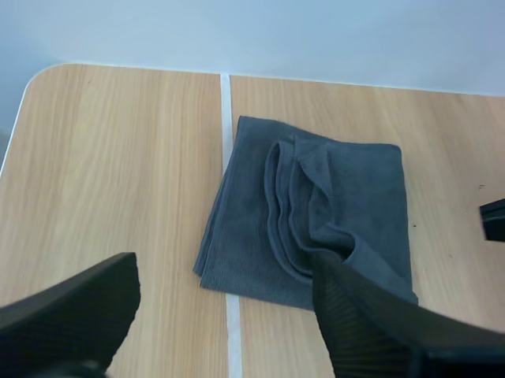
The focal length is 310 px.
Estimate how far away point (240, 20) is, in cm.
31.3
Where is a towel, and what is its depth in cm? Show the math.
Position in the image: (302, 193)
Edge pixels: (215, 199), (408, 239)
Size in the image = sqrt((408 - 215)^2 + (239 - 199)^2) = 197 px
Physical size: about 21.1 cm
Depth = focal length * physical size / size in the image = 310 * 21.1 / 197 = 33.2 cm
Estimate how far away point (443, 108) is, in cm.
42.2
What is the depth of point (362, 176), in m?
0.35
